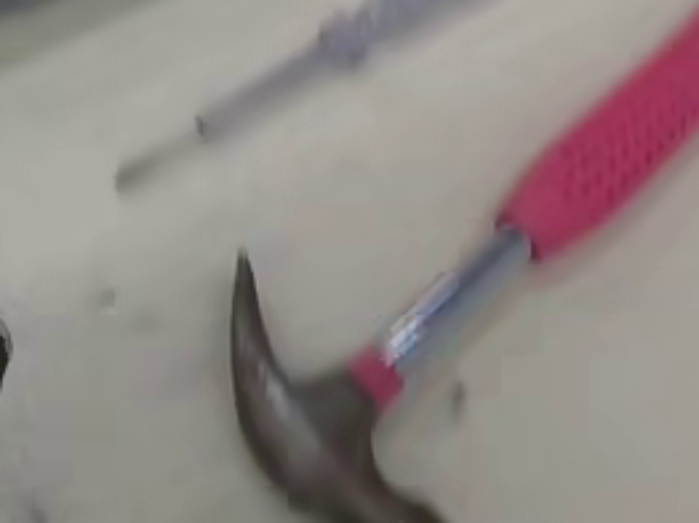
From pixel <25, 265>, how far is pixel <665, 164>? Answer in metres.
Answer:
0.150 metres
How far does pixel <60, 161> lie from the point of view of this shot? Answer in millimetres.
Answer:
233 millimetres
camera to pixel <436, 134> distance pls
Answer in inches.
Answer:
9.8 inches
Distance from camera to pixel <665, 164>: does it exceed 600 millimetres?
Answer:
no
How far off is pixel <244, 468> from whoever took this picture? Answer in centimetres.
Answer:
21.3 centimetres
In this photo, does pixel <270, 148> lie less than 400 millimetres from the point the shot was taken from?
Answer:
yes
